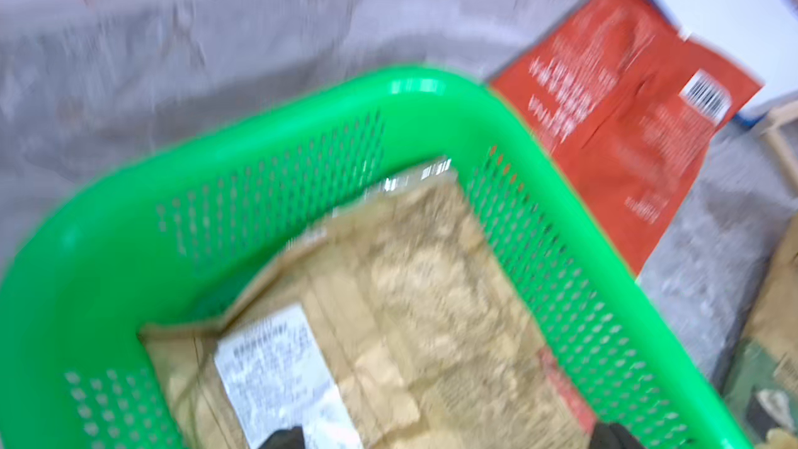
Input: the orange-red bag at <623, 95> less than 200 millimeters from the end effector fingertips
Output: no
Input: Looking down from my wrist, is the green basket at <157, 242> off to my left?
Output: yes
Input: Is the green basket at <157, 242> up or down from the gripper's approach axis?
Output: down
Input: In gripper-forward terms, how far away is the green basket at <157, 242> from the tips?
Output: about 4.6 inches
